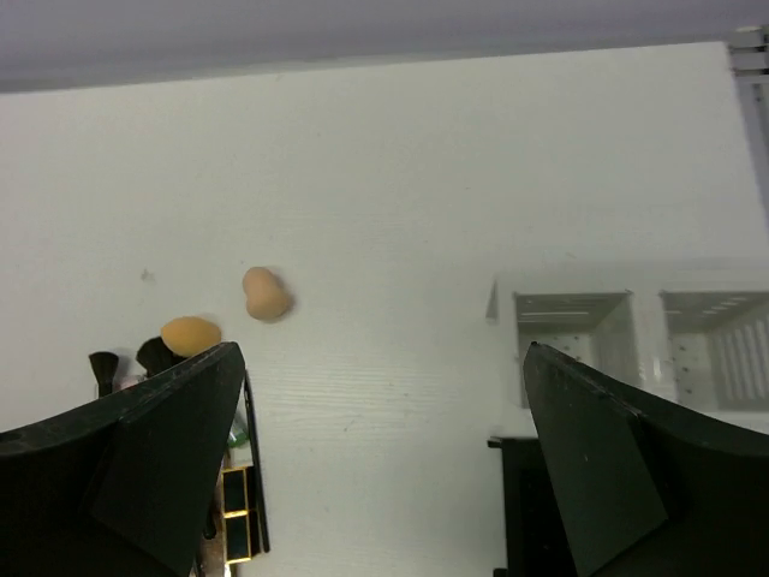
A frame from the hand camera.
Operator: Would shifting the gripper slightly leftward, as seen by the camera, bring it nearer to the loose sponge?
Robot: Yes
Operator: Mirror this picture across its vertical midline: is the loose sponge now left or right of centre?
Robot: Right
